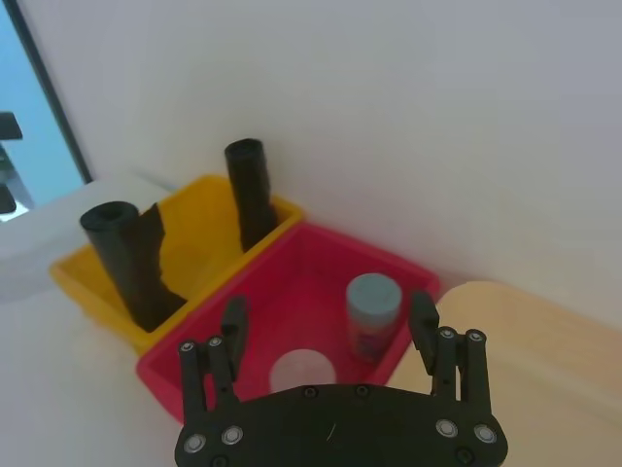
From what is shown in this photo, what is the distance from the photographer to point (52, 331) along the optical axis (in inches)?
16.86

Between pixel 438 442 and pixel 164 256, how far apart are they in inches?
18.87

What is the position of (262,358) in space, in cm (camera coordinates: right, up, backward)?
(-5.2, -12.9, -39.5)

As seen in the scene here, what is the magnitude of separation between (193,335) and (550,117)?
341 millimetres

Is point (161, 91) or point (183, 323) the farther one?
point (161, 91)

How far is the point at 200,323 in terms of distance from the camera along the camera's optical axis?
0.36 m

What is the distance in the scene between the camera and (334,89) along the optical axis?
368 millimetres

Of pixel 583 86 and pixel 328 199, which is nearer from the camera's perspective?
pixel 583 86

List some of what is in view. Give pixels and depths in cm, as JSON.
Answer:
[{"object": "garbage bag", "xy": [127, 264], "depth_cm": 33.7}]

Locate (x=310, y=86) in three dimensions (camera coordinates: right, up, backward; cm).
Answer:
(-0.2, 14.8, -38.4)

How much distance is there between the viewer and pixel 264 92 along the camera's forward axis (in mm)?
425

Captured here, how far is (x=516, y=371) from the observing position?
0.37m

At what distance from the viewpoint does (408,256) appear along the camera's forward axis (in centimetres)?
42.3

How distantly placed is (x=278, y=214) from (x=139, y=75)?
0.30m

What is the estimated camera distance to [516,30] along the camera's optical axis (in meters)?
0.25

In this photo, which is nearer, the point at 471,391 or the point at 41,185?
the point at 471,391

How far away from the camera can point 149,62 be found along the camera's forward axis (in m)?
0.52

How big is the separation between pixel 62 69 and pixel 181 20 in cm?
39.6
